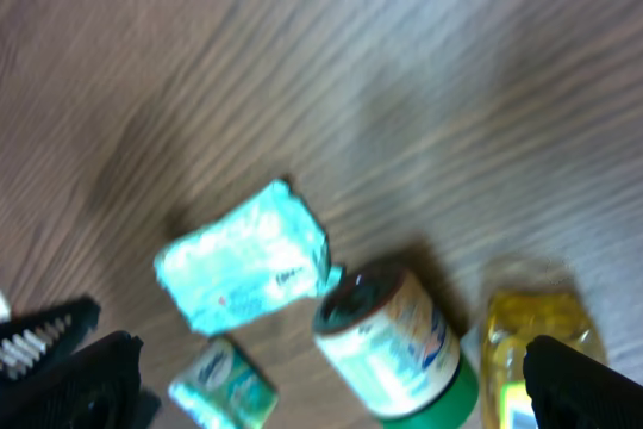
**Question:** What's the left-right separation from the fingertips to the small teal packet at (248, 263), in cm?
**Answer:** 6.1 cm left

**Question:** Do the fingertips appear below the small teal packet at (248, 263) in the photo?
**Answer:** yes

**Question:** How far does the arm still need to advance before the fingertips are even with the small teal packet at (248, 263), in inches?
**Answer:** 5.5 in

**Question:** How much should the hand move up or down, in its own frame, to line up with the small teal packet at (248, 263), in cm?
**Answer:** 6.2 cm down

